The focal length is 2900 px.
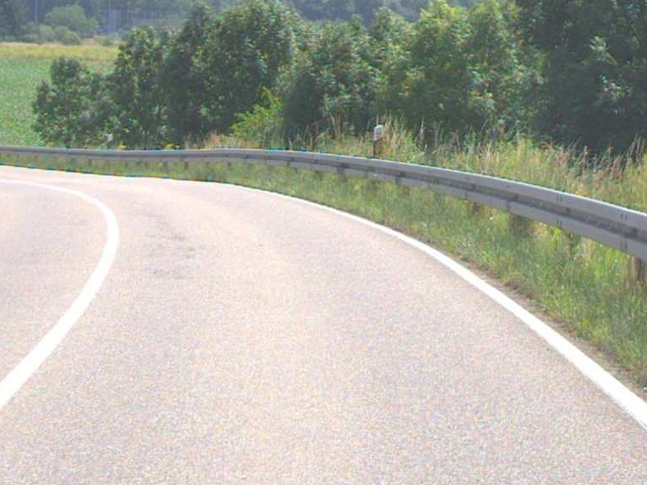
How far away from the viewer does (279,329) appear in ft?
63.5

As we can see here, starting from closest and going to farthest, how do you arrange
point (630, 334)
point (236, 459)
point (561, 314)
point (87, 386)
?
1. point (236, 459)
2. point (87, 386)
3. point (630, 334)
4. point (561, 314)

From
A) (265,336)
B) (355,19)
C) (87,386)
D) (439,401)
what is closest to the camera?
(439,401)

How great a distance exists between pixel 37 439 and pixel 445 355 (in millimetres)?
4443

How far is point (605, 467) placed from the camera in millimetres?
11760

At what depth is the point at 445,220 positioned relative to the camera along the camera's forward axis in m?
32.7

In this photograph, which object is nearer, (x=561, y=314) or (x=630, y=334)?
(x=630, y=334)

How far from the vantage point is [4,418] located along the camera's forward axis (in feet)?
45.9

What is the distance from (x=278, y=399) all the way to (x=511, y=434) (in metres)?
1.99

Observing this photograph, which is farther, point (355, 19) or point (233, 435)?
point (355, 19)

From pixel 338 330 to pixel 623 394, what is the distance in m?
4.65

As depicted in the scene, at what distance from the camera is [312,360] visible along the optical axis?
16983 mm

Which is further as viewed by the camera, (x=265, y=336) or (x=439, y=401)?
(x=265, y=336)

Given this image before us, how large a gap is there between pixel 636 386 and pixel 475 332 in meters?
3.78

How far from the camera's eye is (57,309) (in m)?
21.9

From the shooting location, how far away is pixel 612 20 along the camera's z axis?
155ft

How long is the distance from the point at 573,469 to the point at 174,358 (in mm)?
5888

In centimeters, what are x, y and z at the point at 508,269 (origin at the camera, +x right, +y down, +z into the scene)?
(163, 24, 2547)

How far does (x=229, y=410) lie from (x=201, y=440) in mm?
1372

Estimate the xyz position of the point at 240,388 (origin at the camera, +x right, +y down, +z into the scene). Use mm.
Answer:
(-436, 767, 15321)

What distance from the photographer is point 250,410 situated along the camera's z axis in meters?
14.3

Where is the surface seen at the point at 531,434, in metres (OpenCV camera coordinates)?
(0.93, 0.85, 12.98)

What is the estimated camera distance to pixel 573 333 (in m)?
18.4
